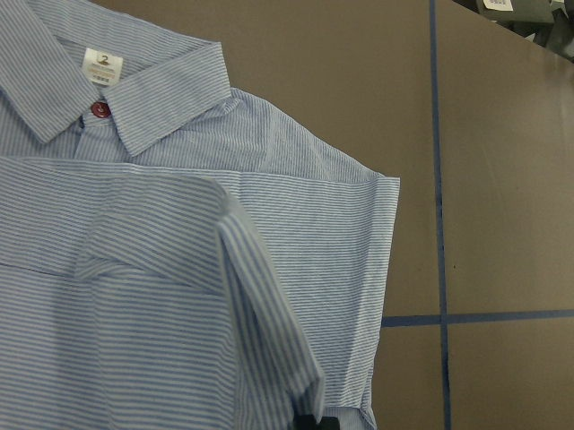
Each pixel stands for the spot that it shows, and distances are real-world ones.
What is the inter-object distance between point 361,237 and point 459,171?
0.188 metres

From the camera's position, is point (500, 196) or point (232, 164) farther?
point (500, 196)

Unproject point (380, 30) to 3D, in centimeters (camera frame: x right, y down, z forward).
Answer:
(10.4, -21.0, 46.6)

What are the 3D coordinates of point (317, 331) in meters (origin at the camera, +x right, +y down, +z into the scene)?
(0.026, 0.100, 0.363)

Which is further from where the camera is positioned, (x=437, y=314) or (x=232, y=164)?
(x=437, y=314)

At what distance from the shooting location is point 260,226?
351 mm

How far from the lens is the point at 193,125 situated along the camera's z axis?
0.339 m

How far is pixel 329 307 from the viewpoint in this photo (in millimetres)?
373

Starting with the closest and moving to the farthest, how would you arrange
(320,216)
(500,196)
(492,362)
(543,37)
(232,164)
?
(232,164), (320,216), (492,362), (500,196), (543,37)

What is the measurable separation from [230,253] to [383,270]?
0.249 metres

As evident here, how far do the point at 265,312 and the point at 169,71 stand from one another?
0.236 m

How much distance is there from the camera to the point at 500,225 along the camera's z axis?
0.526 meters

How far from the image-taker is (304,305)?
1.188 ft

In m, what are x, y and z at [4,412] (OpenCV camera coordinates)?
(-0.169, 0.117, 0.247)

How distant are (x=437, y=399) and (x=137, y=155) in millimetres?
373

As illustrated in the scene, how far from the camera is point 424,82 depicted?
492 mm

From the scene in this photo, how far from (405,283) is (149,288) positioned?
0.884ft

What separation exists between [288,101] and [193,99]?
0.313 ft

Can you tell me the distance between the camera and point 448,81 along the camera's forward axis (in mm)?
514

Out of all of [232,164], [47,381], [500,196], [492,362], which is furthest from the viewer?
[500,196]

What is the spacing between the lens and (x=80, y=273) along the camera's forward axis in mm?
274

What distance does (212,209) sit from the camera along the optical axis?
0.253 m

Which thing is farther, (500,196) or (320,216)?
(500,196)
